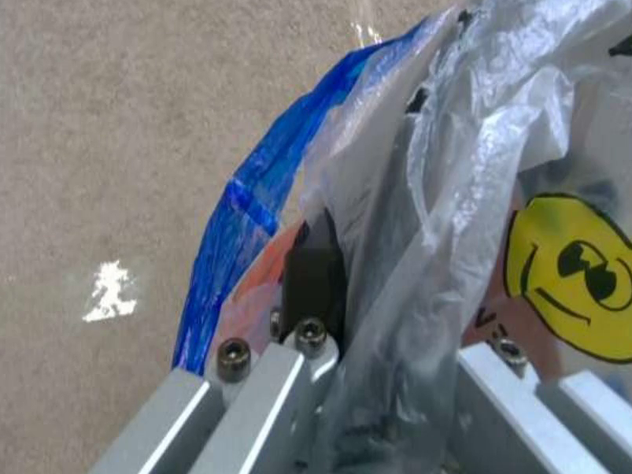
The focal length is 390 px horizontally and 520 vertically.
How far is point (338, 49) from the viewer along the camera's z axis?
1.650 ft

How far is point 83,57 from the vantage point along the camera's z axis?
40.6 cm

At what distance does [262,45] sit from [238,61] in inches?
1.43

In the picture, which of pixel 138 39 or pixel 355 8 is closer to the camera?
pixel 138 39

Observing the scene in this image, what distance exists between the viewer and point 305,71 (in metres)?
0.481

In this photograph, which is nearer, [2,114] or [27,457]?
[27,457]

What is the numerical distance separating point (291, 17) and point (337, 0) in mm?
72

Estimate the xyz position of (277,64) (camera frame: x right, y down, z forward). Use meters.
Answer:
(-0.047, -0.158, 0.472)

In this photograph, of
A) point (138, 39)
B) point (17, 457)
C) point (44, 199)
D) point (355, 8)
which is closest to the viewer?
point (17, 457)

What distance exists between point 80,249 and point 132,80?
0.149 meters

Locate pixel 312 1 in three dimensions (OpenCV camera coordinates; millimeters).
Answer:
(-5, -232, 507)

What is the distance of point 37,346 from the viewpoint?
1.108 feet

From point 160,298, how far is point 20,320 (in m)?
0.119

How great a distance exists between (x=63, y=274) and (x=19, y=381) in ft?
0.253

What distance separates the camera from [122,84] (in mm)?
411

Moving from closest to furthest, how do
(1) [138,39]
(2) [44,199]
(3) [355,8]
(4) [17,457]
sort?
(4) [17,457] → (2) [44,199] → (1) [138,39] → (3) [355,8]

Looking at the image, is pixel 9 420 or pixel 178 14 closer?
pixel 9 420

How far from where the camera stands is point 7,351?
1.087 feet

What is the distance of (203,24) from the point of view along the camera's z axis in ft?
1.492

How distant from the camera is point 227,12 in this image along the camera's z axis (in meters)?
0.468

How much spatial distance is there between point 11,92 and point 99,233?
0.464 feet

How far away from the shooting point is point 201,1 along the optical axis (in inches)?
18.14

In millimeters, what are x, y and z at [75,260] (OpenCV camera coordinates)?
(-230, 17, 361)
